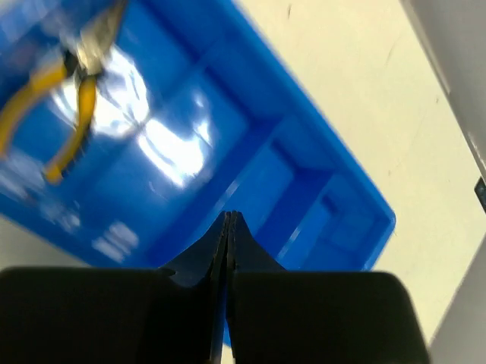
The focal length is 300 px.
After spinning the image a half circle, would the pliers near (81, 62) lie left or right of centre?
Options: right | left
right
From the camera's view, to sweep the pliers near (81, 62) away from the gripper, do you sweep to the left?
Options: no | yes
yes
